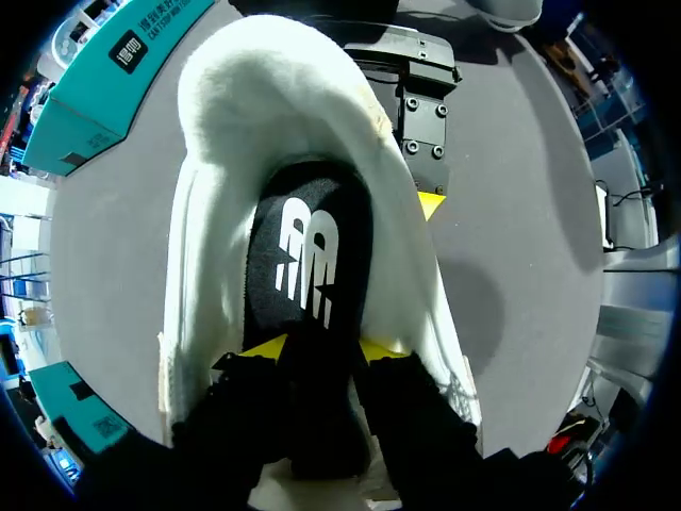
Question: closest to cam between the spot at (430, 223) and the spot at (431, 118)?
Answer: spot at (431, 118)

Question: What is the depth value of the spot at (435, 235) in meters?
Answer: 0.138

Question: So how far is the spot at (431, 118) from the spot at (275, 259) in meters?
Answer: 0.103

Question: Under 0.23 m from the camera, the spot at (485, 295)?
Answer: yes

Question: I'm trying to figure out if the spot at (156, 257) or the spot at (275, 259) is closer to the camera. Which?
Answer: spot at (275, 259)

Question: camera to the spot at (177, 176) distance pls
Use meters.
Answer: 0.152

Question: Length of the straight line joining the spot at (430, 223) and the spot at (435, 235) in meters?
Answer: 0.009

